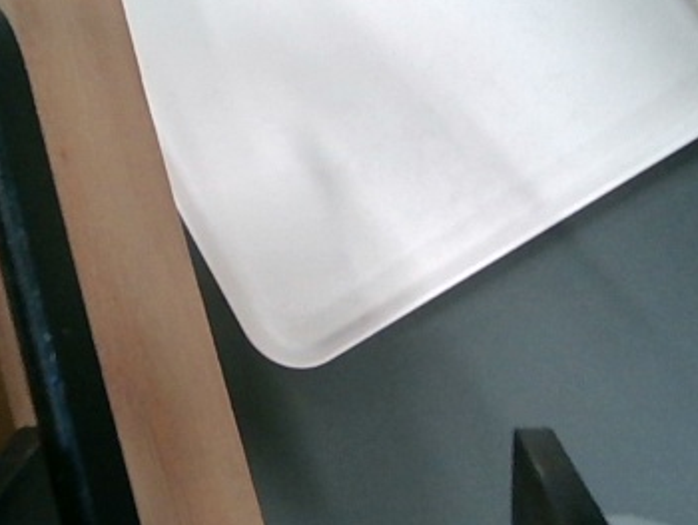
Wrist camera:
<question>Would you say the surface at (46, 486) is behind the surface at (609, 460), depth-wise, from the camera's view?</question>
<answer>Nope.</answer>
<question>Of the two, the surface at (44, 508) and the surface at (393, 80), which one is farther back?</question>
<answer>surface at (393, 80)</answer>
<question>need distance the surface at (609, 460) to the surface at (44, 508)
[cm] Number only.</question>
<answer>28.5</answer>
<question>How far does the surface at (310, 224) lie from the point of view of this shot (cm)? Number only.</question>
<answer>39.6</answer>
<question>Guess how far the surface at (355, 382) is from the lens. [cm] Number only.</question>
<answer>40.1</answer>
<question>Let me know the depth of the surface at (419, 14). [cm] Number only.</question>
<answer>36.3</answer>
